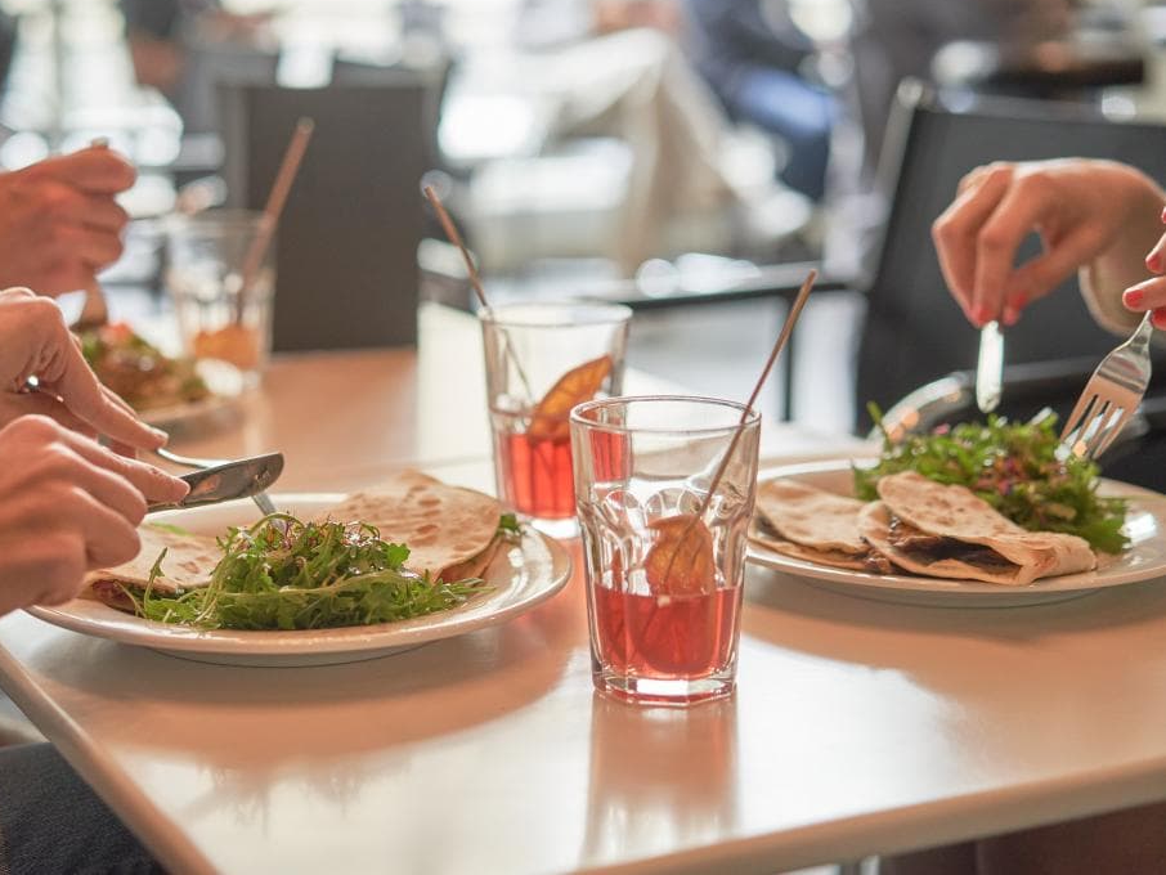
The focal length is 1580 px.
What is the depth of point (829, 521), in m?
1.03
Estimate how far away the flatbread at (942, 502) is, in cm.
99.3
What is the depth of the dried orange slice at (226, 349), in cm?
169.0
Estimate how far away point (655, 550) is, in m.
0.83
